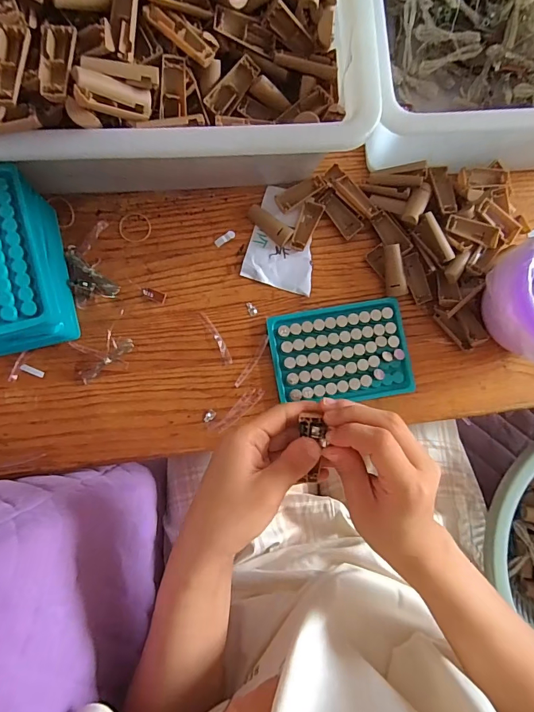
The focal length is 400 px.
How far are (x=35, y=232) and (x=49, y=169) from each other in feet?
0.234

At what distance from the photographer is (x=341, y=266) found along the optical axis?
0.399 metres

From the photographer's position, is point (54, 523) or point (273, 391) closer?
point (54, 523)

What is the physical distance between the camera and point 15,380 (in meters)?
0.369

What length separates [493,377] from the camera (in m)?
0.396

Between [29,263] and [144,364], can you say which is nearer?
[29,263]

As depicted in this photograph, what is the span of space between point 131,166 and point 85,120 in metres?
0.111

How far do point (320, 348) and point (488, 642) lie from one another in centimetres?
25.0

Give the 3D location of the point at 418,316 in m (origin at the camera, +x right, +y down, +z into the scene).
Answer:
(0.153, -0.040, 0.397)

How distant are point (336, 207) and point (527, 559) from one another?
440 millimetres

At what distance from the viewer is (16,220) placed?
31.1cm

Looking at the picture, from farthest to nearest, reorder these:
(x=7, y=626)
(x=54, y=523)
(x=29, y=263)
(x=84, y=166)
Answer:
(x=84, y=166) → (x=29, y=263) → (x=54, y=523) → (x=7, y=626)

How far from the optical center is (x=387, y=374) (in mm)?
390

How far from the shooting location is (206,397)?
1.259 feet

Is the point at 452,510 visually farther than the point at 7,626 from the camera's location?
Yes

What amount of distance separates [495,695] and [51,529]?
0.315 metres

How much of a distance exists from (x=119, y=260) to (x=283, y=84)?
21.3cm

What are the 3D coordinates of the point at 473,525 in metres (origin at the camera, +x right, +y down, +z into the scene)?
(0.222, 0.182, 0.425)

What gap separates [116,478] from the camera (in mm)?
384

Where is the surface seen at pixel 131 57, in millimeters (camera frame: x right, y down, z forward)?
(-91, -201, 266)

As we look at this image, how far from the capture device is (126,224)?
0.391 metres

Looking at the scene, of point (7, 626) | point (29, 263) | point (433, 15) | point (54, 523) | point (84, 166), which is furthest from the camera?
point (433, 15)

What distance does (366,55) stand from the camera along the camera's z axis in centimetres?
28.4
